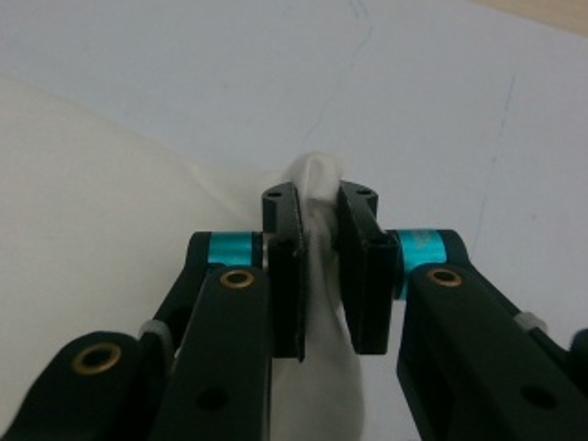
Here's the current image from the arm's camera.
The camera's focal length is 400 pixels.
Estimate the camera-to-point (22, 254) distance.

12.6 centimeters.

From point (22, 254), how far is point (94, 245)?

2.3 centimeters.

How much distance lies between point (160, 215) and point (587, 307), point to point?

14.7 centimeters.

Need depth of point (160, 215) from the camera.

13.6 centimeters.

